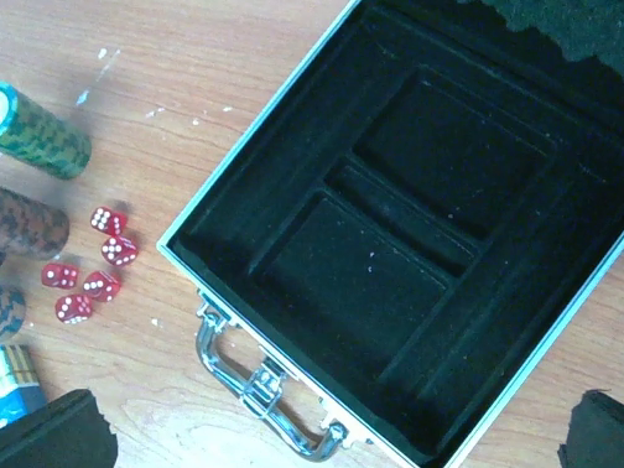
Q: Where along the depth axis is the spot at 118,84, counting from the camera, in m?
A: 0.37
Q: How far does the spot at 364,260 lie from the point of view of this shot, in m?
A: 0.28
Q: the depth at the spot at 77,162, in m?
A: 0.35
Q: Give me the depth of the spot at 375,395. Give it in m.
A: 0.25
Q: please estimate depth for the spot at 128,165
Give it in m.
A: 0.35
